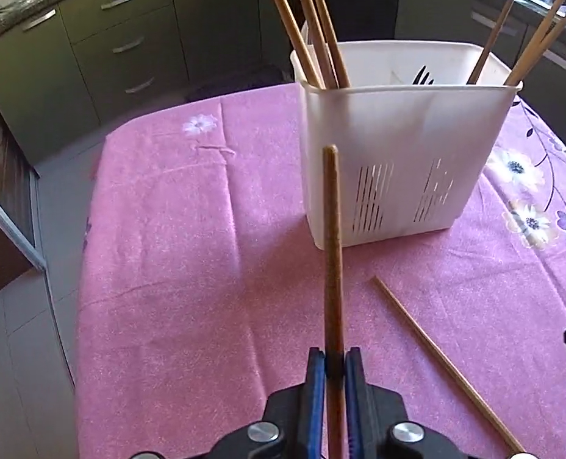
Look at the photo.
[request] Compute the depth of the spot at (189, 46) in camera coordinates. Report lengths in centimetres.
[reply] 158.2
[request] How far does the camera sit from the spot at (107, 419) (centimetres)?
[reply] 23.7
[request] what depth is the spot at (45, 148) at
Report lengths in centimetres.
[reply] 149.9
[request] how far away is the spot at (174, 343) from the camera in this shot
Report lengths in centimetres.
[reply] 27.3
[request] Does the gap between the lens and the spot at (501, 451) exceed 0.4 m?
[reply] no
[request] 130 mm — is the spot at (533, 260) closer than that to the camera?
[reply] no
